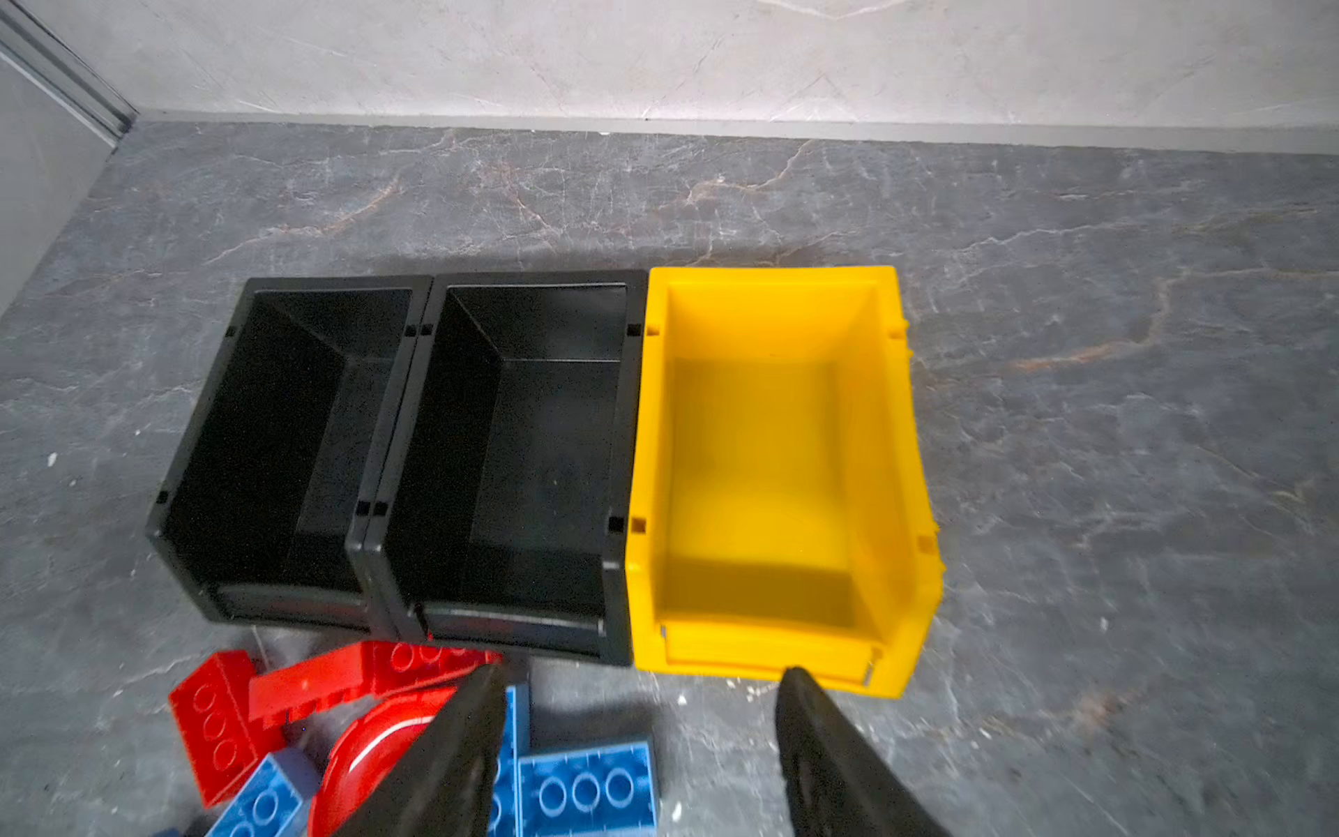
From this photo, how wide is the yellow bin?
4.7 in

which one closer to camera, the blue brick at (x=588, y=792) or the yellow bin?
The blue brick

